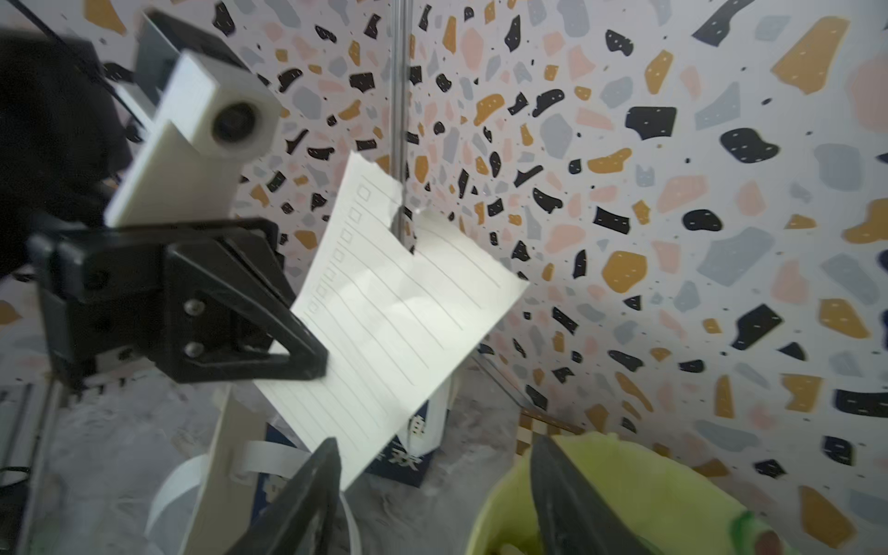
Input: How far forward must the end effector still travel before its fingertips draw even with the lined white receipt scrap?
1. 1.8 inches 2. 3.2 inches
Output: 1
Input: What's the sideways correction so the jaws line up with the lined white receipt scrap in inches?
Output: left by 0.7 inches
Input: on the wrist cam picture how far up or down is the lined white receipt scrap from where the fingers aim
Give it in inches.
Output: up by 0.7 inches
